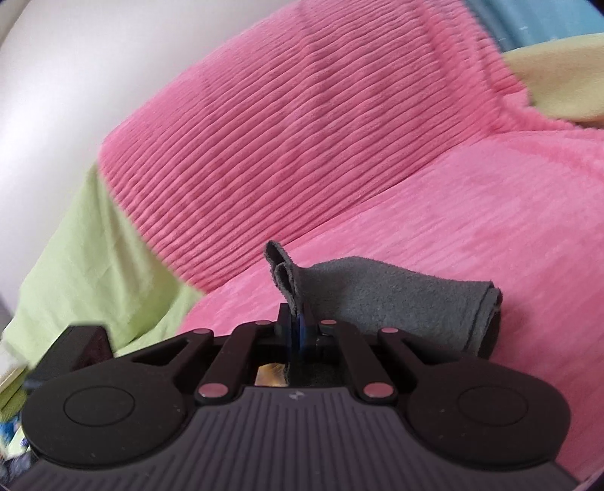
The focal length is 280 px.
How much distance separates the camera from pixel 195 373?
0.069m

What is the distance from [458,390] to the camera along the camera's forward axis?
50 millimetres

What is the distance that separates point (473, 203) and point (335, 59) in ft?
1.025

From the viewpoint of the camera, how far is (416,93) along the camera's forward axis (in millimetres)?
393

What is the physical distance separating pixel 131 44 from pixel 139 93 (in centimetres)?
16.6

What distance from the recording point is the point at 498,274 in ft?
0.598

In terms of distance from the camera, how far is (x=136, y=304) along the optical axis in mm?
595

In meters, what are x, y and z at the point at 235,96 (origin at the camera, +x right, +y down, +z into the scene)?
(-0.097, -0.246, 0.414)

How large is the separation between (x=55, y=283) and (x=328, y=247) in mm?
816

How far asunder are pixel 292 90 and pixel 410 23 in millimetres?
257

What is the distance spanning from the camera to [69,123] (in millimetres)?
591

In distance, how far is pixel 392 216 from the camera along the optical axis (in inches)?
15.14

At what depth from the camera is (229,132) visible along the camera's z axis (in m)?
0.432

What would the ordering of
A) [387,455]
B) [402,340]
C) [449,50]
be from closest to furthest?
[387,455] < [402,340] < [449,50]

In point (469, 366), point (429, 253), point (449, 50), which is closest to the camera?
point (469, 366)

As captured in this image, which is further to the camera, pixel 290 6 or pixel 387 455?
pixel 290 6

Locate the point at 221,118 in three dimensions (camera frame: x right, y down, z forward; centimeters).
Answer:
(-12.2, -21.0, 42.4)

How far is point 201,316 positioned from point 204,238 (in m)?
0.151

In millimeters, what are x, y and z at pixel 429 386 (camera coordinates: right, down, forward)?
(32, 34, 54)

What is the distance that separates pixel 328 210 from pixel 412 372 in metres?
0.425

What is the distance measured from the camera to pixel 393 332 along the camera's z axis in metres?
0.087

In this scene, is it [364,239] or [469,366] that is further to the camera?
[364,239]

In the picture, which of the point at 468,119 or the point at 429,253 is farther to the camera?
the point at 468,119
